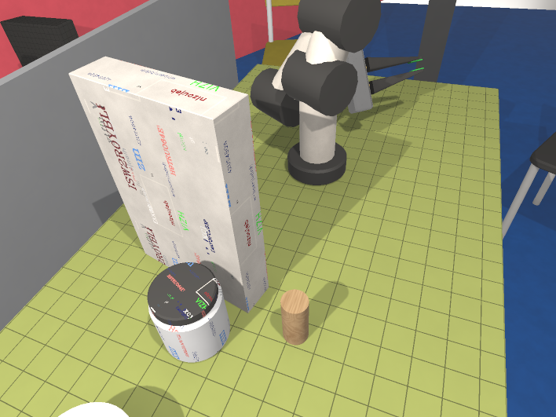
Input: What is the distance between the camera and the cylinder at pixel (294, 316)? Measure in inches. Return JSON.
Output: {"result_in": 17.8}
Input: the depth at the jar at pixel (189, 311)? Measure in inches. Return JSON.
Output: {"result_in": 16.7}
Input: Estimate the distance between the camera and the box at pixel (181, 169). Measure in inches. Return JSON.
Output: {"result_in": 15.9}
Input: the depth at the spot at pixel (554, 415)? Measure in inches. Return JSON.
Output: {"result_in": 47.5}
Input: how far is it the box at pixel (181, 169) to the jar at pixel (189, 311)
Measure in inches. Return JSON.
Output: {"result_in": 6.1}
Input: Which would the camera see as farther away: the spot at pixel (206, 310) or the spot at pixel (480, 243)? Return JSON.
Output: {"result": "spot at pixel (480, 243)"}
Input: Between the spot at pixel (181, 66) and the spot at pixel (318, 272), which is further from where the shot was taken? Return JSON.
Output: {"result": "spot at pixel (181, 66)"}
